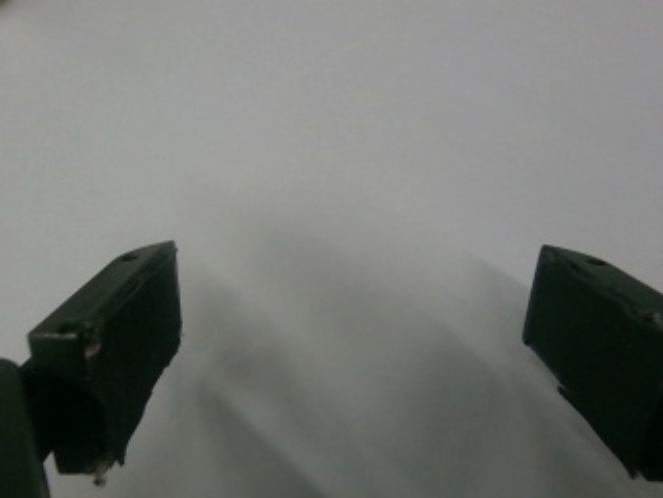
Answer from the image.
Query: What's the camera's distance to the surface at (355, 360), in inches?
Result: The camera is 5.1 in from the surface at (355, 360).
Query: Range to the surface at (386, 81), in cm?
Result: I'd estimate 19.4 cm.
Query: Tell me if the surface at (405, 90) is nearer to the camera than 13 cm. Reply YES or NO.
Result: NO.
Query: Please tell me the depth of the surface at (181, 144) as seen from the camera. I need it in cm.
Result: The depth is 17.1 cm.
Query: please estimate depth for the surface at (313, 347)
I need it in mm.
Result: 131 mm or so.
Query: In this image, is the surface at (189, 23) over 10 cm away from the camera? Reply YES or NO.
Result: YES.
